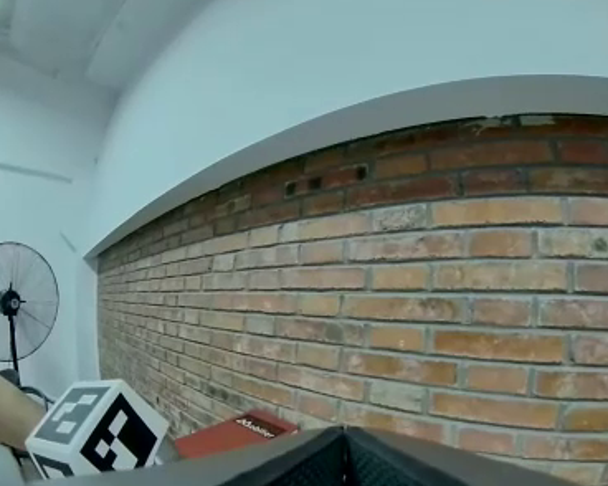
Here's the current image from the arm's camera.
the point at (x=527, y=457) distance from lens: 20.8 cm
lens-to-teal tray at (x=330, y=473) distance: not in the image
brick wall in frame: yes
